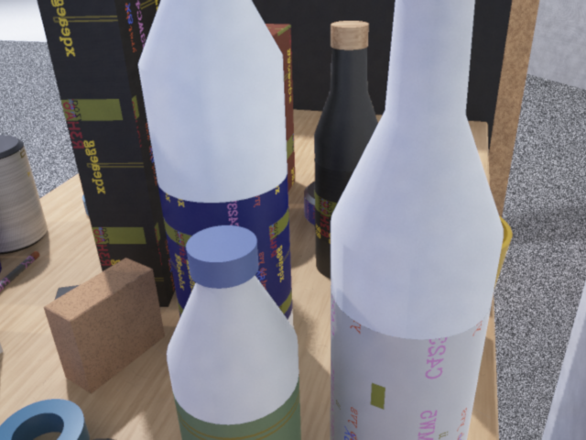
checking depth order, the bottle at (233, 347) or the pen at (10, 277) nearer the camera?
The bottle
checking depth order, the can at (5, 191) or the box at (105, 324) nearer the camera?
The box
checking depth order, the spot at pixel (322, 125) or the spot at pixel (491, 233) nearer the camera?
The spot at pixel (491, 233)
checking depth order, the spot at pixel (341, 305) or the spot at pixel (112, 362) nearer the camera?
The spot at pixel (341, 305)
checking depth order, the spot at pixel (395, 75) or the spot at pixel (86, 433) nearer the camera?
The spot at pixel (395, 75)
